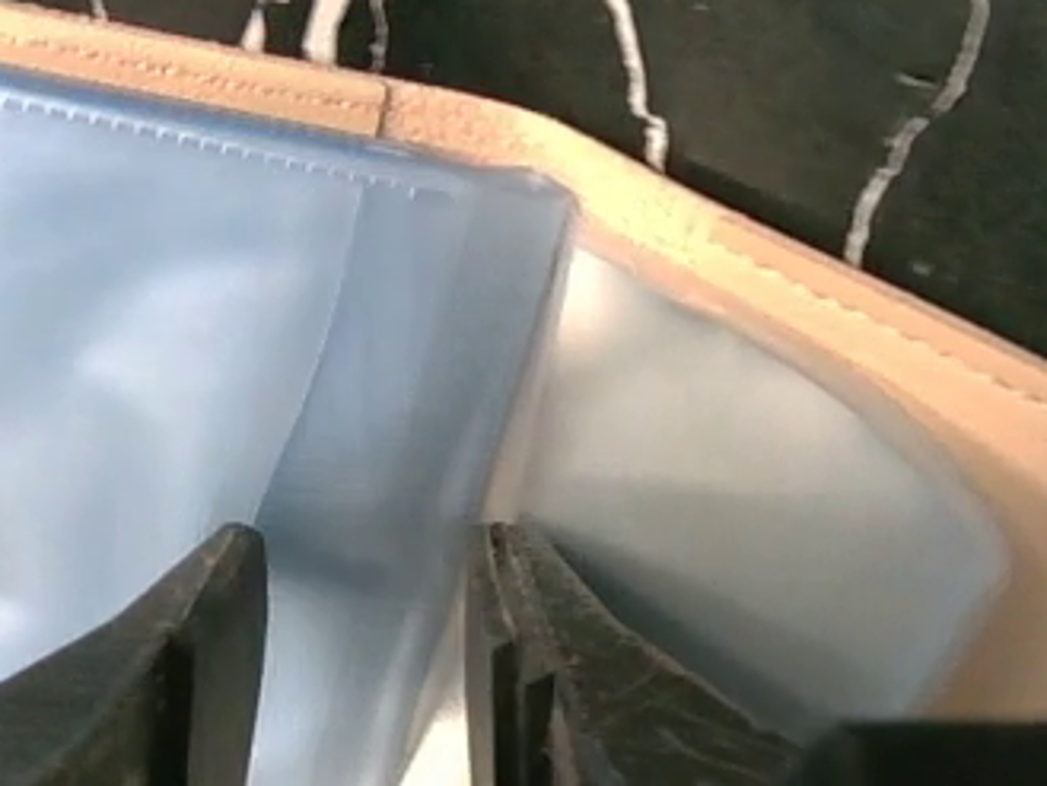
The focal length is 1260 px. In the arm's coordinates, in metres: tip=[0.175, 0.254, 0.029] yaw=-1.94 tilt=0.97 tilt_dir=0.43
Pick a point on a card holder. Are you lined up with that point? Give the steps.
Card holder: pixel (179, 319)
Going straight down, the gripper lands at: (363, 544)
Offset right in the picture ≈ -0.007 m
Offset up in the picture ≈ 0.029 m
Picture right, in the arm's axes = (cos(yaw), sin(yaw)) = (cos(-1.94), sin(-1.94)) = (-0.361, -0.933)
Picture up, in the arm's axes = (-sin(yaw), cos(yaw)) = (0.933, -0.361)
Move = offset right · picture right + offset up · picture up = -0.007 · (-0.361, -0.933) + 0.029 · (0.933, -0.361) = (0.030, -0.004) m
Target = tip + move = (0.175, 0.254) + (0.030, -0.004) = (0.205, 0.250) m
Distance to move = √(0.030² + (-0.004)²) = 0.030 m
Lined up (within 0.02 m)? 0.030 ≥ 0.02, so no
